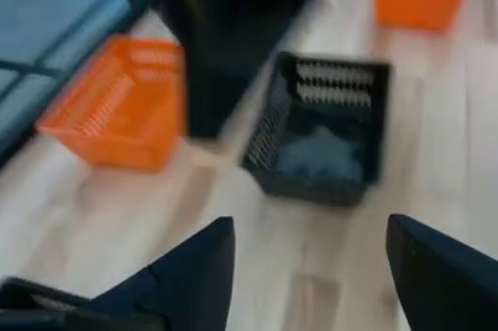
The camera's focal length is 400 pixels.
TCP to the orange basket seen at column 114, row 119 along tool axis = 13 inches
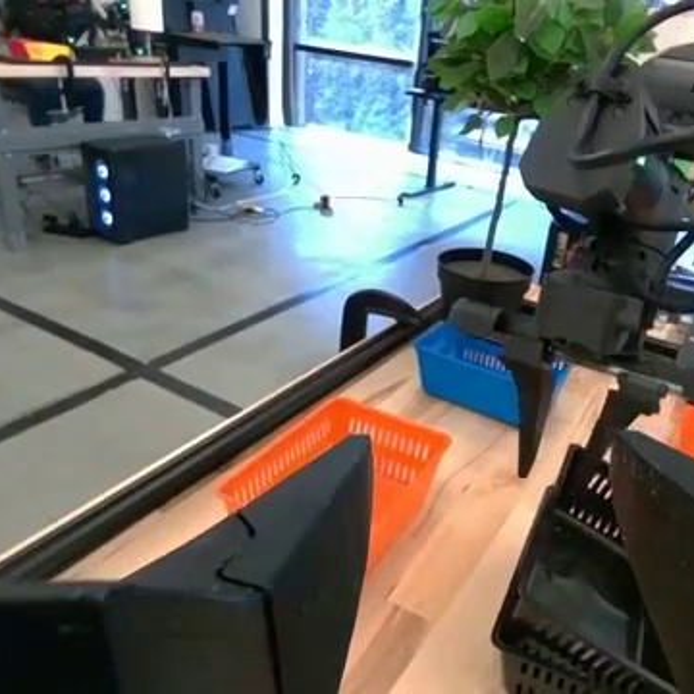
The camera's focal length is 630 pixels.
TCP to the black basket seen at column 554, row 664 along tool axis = 6 inches
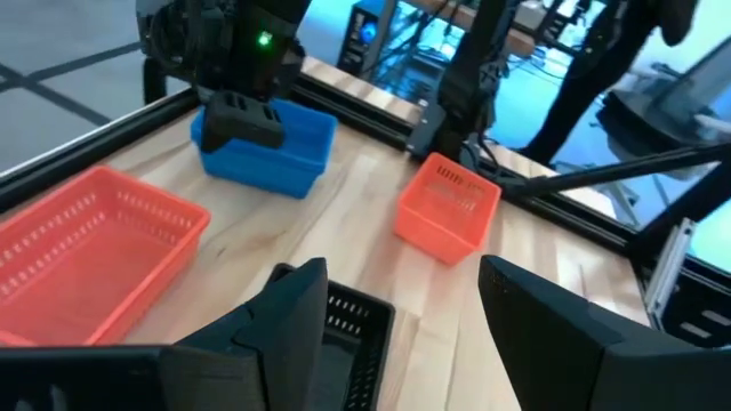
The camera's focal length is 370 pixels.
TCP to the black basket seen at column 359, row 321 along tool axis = 7 inches
